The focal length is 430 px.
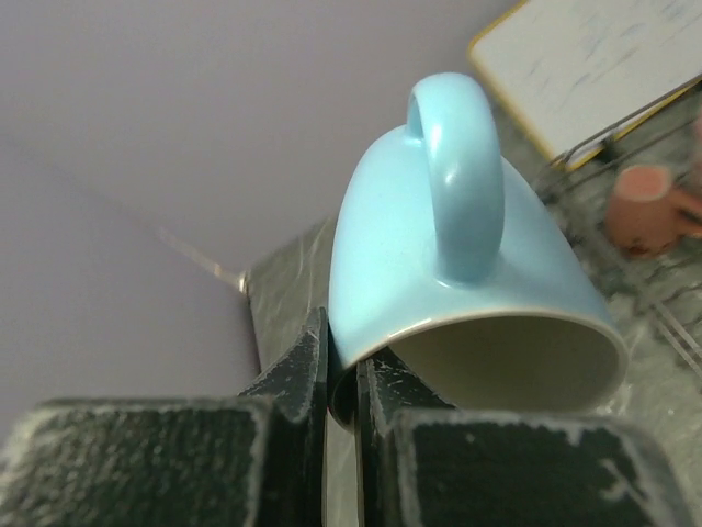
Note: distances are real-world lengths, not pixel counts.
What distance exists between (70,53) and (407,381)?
0.56 m

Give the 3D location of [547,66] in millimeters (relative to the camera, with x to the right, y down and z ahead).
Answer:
(248, -250, 533)

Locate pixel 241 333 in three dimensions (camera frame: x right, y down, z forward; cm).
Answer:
(-17.9, 11.0, 71.1)

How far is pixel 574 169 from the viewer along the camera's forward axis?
53.0cm

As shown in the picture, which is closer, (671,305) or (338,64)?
(671,305)

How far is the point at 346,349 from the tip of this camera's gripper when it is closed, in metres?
0.04

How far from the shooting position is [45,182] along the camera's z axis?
1.708 ft

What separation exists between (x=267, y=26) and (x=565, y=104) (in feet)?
1.23

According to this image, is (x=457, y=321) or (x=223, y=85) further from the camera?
(x=223, y=85)

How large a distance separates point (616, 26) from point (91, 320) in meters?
0.70

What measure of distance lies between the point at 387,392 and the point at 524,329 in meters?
0.09

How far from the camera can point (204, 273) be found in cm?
71.6

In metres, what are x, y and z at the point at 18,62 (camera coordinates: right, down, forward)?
(-0.361, -0.223, 0.464)

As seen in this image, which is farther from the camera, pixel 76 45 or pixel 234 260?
pixel 234 260

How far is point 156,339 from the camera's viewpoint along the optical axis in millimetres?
535

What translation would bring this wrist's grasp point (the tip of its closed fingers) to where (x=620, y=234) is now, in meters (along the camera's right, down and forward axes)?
(0.278, -0.052, 0.290)

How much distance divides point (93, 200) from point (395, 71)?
0.45m

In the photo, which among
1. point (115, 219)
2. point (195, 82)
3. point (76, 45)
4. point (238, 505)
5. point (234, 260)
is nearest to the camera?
point (238, 505)

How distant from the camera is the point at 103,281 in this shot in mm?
512

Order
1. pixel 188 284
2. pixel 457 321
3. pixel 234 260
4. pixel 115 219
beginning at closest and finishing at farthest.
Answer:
pixel 457 321 < pixel 115 219 < pixel 188 284 < pixel 234 260

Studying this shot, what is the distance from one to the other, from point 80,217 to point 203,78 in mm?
234

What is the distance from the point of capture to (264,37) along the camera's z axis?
0.52 metres

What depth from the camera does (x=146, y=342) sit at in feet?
1.70

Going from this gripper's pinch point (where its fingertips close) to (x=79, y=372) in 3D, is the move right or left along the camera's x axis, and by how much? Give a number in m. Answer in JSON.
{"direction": "left", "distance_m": 0.267}

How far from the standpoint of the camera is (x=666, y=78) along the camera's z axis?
0.51 meters

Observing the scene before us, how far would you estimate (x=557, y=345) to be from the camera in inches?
5.37

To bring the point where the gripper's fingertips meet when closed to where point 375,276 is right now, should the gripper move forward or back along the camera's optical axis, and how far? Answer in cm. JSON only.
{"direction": "back", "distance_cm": 4.0}
